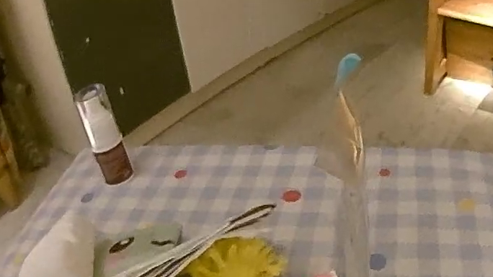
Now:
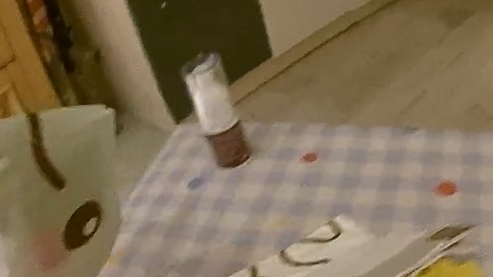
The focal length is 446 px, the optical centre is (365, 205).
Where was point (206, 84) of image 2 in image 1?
[93, 109]
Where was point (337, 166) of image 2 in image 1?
[202, 181]
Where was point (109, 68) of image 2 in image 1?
[38, 101]
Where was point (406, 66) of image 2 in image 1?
[318, 99]
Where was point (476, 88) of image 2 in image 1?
[384, 118]
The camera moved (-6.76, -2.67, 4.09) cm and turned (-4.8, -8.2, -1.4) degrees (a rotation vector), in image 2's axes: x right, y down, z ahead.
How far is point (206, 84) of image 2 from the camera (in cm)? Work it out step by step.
In image 1: (93, 109)
Lens distortion: too large to triangulate
Estimated depth ≈ 31.3 cm
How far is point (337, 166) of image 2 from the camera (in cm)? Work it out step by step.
In image 1: (202, 181)
Lens distortion: too large to triangulate
Estimated depth ≈ 35.4 cm
